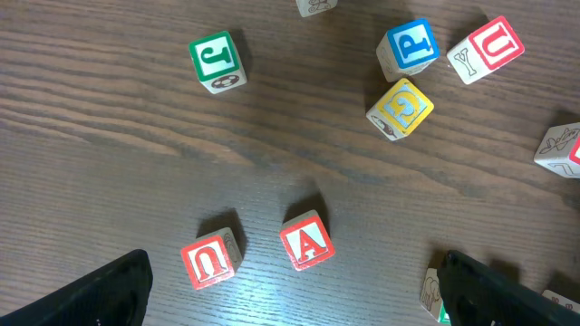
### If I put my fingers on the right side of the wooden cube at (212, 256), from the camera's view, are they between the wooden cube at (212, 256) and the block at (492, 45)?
yes

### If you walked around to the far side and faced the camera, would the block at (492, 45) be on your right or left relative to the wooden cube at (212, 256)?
left

